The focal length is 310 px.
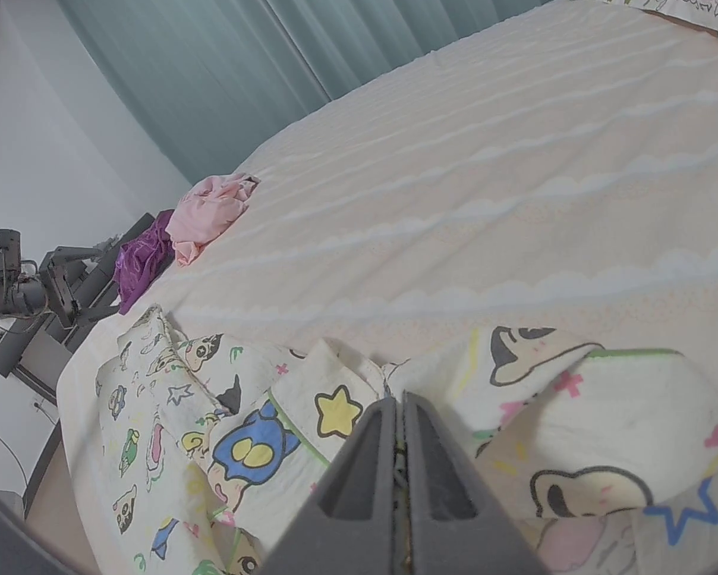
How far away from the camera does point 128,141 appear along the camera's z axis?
200.2 cm

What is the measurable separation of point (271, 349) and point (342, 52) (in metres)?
1.589

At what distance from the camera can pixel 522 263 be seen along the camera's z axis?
0.151 metres

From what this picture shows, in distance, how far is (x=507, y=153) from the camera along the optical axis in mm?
220

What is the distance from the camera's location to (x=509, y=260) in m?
0.158

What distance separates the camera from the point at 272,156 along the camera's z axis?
3.107ft

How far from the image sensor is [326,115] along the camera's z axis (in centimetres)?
99.3

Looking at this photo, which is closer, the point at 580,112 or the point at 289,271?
the point at 580,112

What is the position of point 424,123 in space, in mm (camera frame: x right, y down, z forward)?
(88, -224, 377)

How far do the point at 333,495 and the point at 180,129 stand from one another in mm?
2645

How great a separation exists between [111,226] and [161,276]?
2.032 metres

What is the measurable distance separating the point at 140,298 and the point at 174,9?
1.849 m

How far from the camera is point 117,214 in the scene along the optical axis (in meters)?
2.053

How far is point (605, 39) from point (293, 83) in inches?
63.45

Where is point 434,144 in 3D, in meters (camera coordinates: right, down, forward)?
(0.083, -0.157, 0.310)

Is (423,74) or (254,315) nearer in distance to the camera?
(254,315)

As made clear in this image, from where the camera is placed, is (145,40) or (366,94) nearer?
(366,94)

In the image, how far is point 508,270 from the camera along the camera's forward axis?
0.154 m

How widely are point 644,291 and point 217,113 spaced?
2.301m

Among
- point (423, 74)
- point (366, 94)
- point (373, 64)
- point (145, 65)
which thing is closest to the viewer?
point (423, 74)

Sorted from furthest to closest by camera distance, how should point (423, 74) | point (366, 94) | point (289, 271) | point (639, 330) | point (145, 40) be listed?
1. point (145, 40)
2. point (366, 94)
3. point (423, 74)
4. point (289, 271)
5. point (639, 330)

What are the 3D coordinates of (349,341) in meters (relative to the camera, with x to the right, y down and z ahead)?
(-0.006, 0.034, 0.194)

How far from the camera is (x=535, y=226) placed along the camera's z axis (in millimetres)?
160
